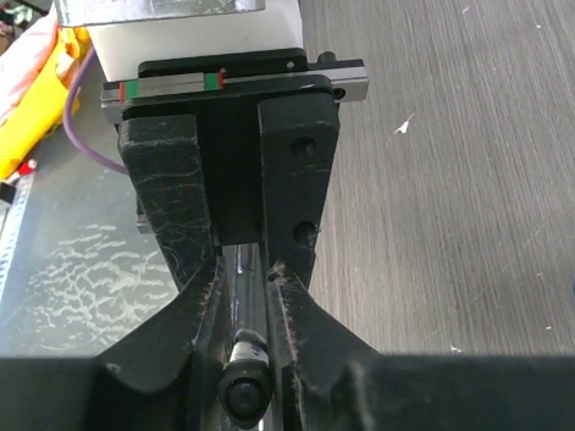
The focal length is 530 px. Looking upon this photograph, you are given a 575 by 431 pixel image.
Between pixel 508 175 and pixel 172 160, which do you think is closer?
pixel 172 160

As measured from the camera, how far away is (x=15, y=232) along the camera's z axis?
747 millimetres

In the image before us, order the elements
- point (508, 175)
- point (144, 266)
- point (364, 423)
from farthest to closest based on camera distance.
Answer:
point (144, 266), point (508, 175), point (364, 423)

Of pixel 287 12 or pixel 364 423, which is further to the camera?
pixel 287 12

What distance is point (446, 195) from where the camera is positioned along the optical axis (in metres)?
0.406

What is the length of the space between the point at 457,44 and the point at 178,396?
1.506 feet

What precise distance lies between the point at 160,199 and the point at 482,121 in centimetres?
32.9

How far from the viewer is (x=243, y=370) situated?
11.3 centimetres

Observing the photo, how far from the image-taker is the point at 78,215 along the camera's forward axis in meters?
0.671

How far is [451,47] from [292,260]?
35.8cm

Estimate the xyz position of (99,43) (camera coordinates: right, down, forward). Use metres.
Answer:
(-0.052, -0.047, 0.141)

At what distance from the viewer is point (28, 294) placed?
660 mm

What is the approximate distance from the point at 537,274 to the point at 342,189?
0.559 ft

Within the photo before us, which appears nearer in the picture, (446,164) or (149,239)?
(446,164)

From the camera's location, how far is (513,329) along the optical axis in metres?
0.343

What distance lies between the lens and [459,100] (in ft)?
1.425

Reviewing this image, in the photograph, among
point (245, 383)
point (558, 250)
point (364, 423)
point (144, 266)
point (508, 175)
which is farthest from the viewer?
point (144, 266)

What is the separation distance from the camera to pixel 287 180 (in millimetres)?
153

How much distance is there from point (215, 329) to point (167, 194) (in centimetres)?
6.0

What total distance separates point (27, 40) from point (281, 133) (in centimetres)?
87.2

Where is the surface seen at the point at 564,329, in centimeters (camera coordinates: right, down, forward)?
(16.6, 6.8, 32.8)

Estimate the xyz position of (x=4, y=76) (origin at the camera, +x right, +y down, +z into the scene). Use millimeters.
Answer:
(-467, -229, 834)

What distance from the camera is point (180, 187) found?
0.150 m
